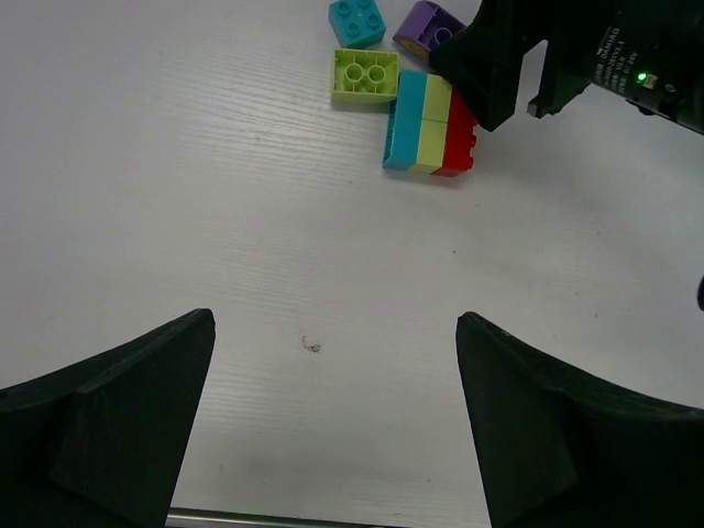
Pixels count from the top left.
<question>The direction from the small teal brick at (x=407, y=109) to the purple brick at (x=429, y=26) in the image: down or up?</question>
<answer>up</answer>
<question>If the camera-carrying gripper advances 4 inches, do the fingertips stop short of the point even with the yellow-green brick at (x=438, y=90)? Answer yes or no.</question>
<answer>yes</answer>
<question>What direction should the gripper shift laterally to get closer to the small teal brick at (x=407, y=109)?</question>
<answer>right</answer>
<question>To back off from the purple brick at (x=429, y=26), should the gripper slide right or left?</question>
<answer>left</answer>
